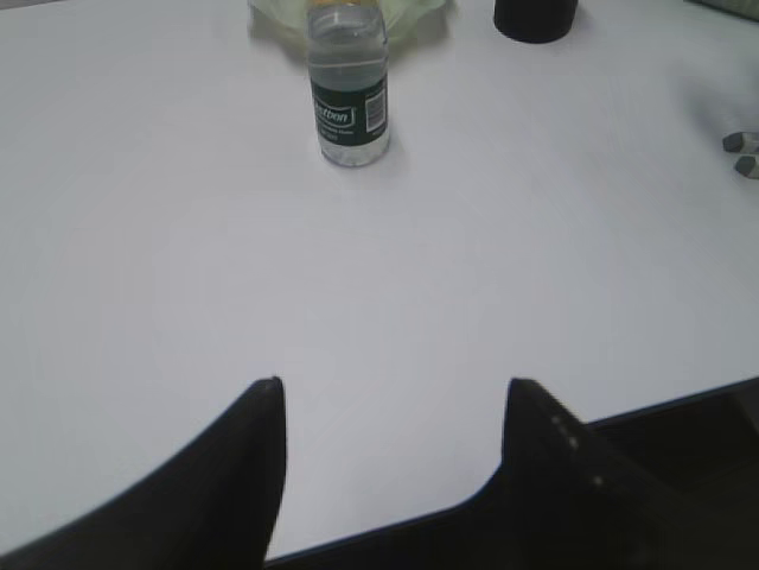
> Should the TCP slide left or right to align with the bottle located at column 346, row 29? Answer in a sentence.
The bottle located at column 346, row 29 is positioned to the gripper's left.
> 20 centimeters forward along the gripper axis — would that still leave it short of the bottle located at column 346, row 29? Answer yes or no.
Yes.
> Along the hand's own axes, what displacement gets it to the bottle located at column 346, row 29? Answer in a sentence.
The hand-frame displacement from the fingertips to the bottle located at column 346, row 29 is 2.6 centimeters to the left, 7.9 centimeters up and 31.5 centimeters forward.
